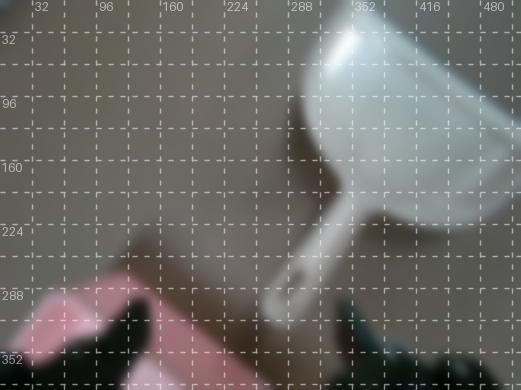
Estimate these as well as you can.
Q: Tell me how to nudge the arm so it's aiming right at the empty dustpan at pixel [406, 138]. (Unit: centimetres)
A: Aligning the claw with the empty dustpan at pixel [406, 138] in the tool frame takes 15.6cm to the right and 10.9cm up.
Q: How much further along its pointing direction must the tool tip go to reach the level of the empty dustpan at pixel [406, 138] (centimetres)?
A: The approach-axis offset between the TCP and the empty dustpan at pixel [406, 138] is 16.7cm.
